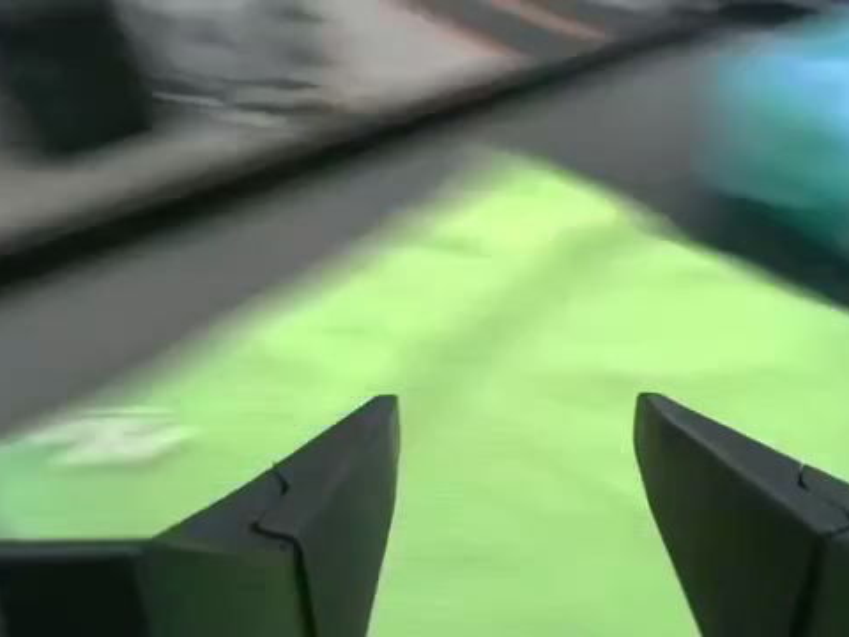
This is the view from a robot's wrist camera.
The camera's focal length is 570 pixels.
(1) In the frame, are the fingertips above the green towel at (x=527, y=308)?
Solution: no
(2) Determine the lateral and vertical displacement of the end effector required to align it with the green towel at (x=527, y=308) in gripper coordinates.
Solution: 1.8 cm to the right, 3.2 cm down
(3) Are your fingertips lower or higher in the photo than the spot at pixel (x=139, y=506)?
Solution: higher
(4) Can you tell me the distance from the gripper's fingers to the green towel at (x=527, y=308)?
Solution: roughly 16.9 cm
